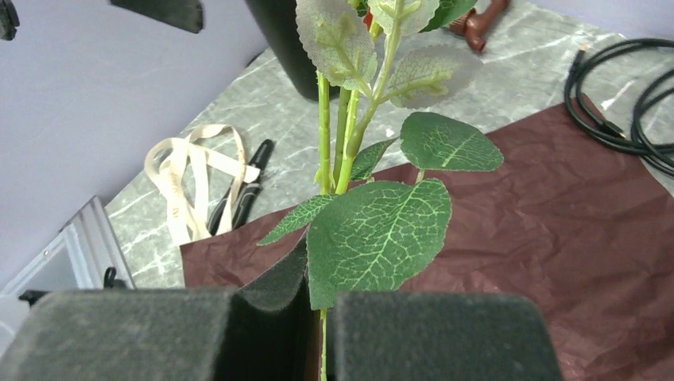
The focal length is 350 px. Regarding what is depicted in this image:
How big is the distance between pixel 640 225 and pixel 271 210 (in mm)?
424

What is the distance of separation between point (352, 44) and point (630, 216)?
37.7 centimetres

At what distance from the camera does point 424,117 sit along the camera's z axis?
0.13 metres

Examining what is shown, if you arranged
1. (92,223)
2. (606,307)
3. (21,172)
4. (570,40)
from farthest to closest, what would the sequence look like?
(92,223), (21,172), (570,40), (606,307)

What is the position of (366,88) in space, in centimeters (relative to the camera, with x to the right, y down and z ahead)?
(0.7, -2.9, 10.1)

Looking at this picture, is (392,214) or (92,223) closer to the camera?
(392,214)

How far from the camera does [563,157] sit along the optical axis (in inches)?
15.05

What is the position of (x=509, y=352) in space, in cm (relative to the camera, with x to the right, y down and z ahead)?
(1.4, 1.4, 3.0)

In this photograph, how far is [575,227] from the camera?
0.35 metres

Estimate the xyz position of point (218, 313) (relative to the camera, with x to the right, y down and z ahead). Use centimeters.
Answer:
(-1.2, 1.2, 3.2)

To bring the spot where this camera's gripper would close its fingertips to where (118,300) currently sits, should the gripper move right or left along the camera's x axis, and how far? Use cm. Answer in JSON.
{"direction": "left", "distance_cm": 1.6}

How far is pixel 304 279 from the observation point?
0.283 feet

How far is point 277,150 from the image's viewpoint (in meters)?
0.54

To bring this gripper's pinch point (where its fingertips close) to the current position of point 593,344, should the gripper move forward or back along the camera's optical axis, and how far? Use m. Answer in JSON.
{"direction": "forward", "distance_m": 0.154}

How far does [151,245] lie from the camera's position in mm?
552

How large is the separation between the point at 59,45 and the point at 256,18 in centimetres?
30.2

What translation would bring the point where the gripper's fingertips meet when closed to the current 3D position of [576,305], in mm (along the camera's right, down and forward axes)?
(226, 92, 173)

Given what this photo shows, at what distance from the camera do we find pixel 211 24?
59.9 cm

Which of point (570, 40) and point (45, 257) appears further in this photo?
point (45, 257)

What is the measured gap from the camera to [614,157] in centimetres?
36.4

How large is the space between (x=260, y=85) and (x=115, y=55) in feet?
0.74

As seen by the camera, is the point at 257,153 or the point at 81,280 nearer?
the point at 257,153

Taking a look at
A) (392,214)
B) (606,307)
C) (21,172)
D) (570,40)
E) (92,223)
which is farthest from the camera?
(92,223)

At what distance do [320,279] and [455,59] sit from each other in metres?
0.08

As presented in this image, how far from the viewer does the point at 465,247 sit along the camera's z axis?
1.253 feet

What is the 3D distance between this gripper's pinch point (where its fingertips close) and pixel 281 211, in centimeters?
31.7

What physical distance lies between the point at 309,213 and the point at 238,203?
412 mm
